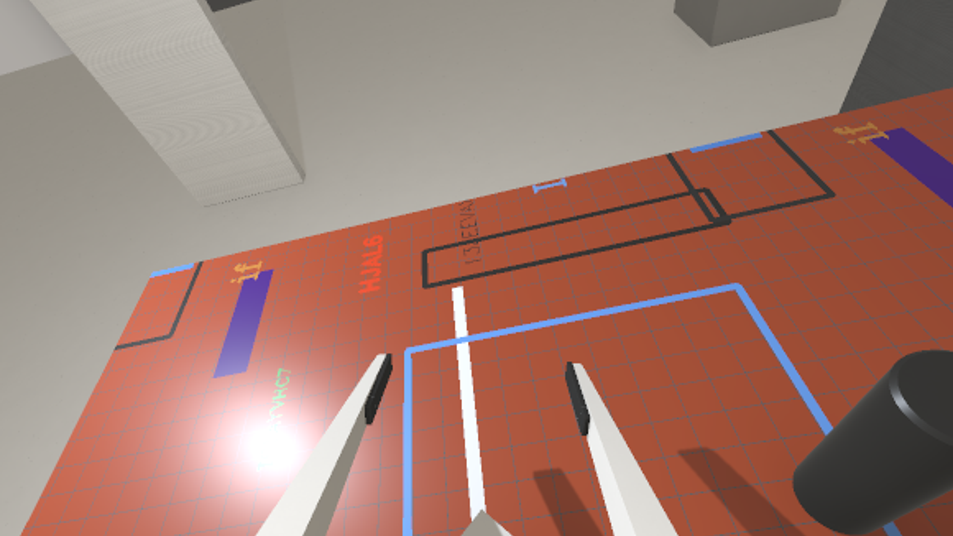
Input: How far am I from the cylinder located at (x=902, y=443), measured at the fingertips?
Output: roughly 0.110m
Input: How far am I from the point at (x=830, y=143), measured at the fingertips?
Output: roughly 0.242m
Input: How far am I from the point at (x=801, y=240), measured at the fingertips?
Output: roughly 0.171m
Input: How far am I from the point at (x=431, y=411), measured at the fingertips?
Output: roughly 0.053m
